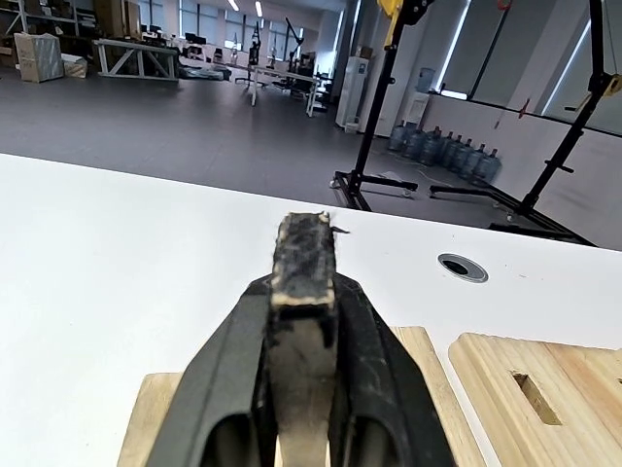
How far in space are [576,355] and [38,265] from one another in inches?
16.62

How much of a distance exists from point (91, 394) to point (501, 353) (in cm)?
25.9

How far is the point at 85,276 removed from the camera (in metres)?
0.236

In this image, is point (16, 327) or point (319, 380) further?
point (16, 327)

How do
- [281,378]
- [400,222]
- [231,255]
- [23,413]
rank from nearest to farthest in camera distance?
1. [281,378]
2. [23,413]
3. [231,255]
4. [400,222]

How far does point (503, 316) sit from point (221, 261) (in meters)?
0.284

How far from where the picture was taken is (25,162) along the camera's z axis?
0.375m

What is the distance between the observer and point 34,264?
0.775 ft

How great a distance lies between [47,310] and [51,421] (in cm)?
8.7

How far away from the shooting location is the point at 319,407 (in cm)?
6.7

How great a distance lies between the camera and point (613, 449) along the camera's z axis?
0.514ft

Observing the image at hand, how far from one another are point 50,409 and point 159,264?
133 mm

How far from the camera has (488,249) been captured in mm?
416

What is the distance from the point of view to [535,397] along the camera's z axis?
0.185 metres

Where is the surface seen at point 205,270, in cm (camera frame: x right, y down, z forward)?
(-9.6, 1.4, 26.8)

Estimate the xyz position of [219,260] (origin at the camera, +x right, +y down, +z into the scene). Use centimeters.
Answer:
(-8.9, 0.5, 28.4)

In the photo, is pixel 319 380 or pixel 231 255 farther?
pixel 231 255

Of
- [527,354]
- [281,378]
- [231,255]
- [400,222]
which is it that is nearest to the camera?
[281,378]

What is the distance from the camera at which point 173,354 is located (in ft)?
0.634

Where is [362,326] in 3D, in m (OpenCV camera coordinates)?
(0.012, 0.017, 0.069)

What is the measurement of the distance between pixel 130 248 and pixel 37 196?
147 mm

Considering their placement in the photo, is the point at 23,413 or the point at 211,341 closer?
the point at 211,341

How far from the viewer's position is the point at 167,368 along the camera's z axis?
0.185 m
